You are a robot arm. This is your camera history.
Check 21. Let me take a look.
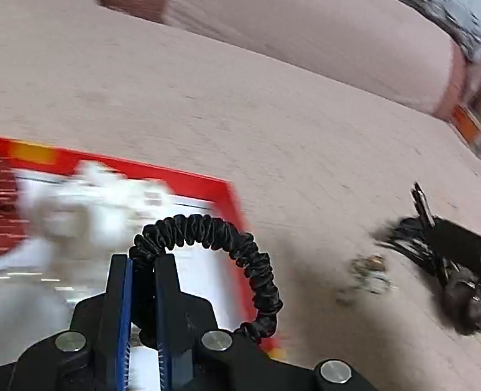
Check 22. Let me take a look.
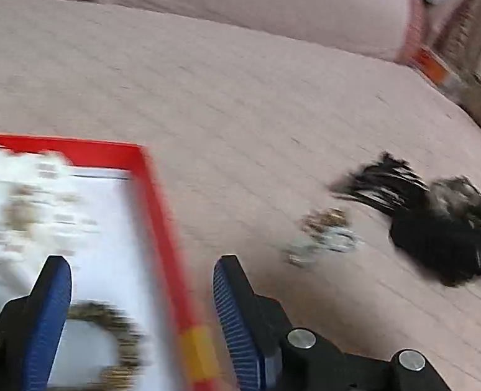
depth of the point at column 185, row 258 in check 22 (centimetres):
22.9
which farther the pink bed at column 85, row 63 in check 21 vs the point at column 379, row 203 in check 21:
point at column 379, row 203 in check 21
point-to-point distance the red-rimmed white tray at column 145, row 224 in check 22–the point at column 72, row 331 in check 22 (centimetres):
8.1
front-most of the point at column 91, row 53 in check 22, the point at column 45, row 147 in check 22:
point at column 45, row 147 in check 22
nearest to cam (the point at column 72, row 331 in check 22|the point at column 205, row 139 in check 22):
point at column 72, row 331 in check 22
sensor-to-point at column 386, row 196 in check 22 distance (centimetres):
34.4
